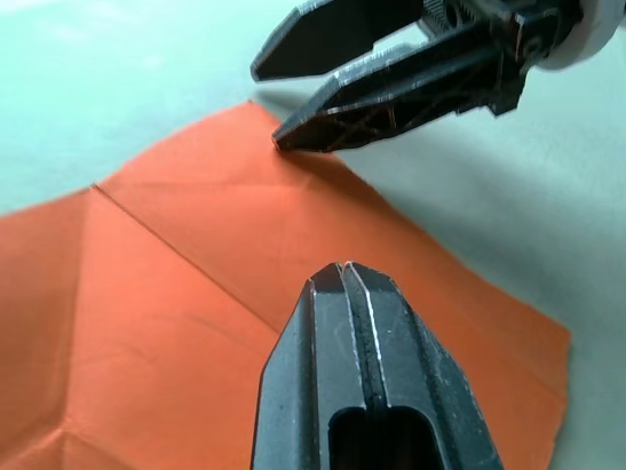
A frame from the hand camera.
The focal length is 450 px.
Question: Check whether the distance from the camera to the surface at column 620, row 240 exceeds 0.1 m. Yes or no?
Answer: Yes

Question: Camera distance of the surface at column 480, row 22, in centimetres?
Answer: 13.6 cm

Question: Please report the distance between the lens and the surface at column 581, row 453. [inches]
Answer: 4.9 in

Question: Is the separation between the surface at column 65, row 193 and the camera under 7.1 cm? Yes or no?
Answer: No

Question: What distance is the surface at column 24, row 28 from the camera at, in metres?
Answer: 0.157 m

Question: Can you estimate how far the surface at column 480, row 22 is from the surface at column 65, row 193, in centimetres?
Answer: 13.0 cm

